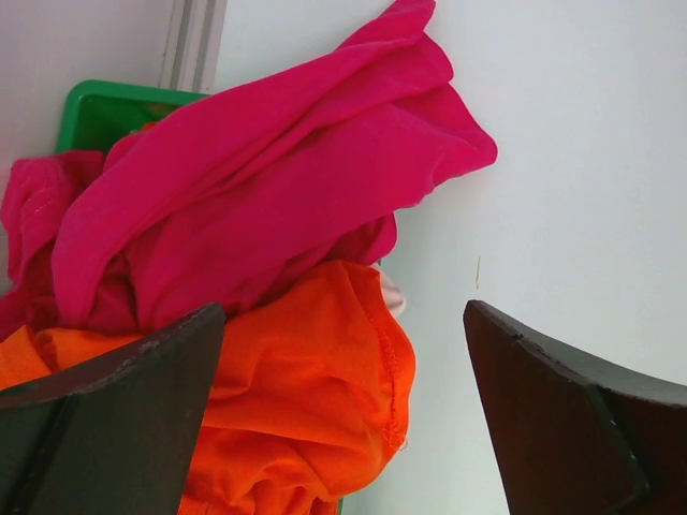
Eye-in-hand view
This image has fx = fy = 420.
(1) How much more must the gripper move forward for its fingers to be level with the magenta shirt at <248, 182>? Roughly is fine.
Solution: Roughly 0.11 m.
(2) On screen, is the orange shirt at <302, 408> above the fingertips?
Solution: No.
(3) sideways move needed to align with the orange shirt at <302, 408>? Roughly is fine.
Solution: Close to 0.02 m to the left.
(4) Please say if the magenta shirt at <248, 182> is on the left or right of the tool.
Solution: For the magenta shirt at <248, 182>, it's left.
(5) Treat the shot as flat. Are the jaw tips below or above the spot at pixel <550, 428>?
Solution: The jaw tips appear above the spot at pixel <550, 428> in the shot.
